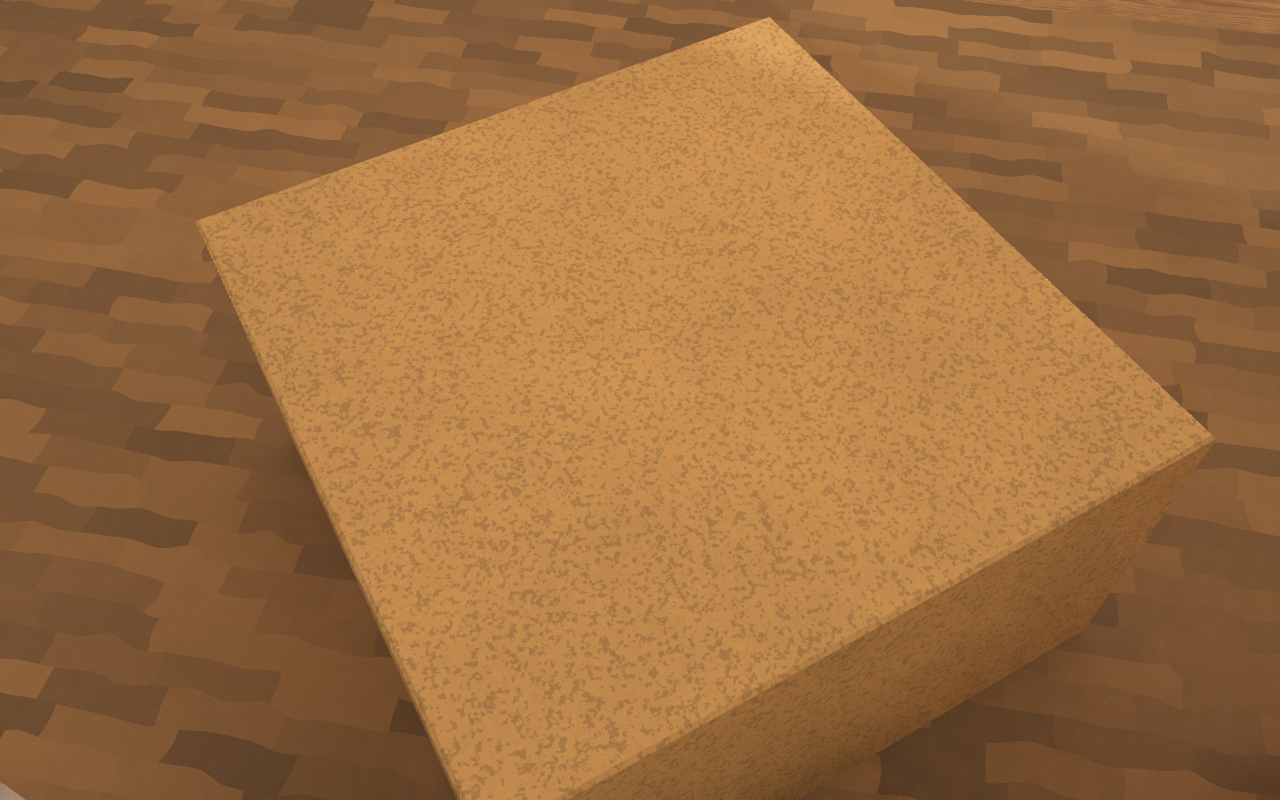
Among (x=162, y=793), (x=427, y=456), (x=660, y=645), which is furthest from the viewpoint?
(x=162, y=793)

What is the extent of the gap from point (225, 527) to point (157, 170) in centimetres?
14.2

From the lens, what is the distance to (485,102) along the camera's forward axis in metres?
0.38

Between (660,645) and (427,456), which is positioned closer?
(660,645)

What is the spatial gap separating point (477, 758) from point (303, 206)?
0.13 meters

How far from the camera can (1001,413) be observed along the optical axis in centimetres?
20.5

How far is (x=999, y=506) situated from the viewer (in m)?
0.19

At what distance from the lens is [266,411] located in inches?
12.04

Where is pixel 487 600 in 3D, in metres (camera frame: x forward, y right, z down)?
(0.183, -0.025, 0.032)

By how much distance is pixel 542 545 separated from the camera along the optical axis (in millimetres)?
189

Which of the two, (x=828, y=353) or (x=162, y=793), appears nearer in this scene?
(x=828, y=353)

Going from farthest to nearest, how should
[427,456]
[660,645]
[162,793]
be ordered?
[162,793]
[427,456]
[660,645]

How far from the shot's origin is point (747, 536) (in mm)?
190

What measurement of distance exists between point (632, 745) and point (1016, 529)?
74mm

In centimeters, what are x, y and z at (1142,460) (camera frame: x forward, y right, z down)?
(19.8, 8.8, 1.1)

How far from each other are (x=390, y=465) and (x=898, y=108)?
24.7cm

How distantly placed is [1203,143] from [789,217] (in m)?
0.20

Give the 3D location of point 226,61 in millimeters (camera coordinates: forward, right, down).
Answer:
(398, -145, -119)

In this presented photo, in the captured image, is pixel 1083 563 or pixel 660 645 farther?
pixel 1083 563

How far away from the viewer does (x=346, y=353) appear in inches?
8.46

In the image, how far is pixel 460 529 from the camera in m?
0.19

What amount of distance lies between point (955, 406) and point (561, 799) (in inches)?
3.87

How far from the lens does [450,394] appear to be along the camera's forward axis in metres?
0.21
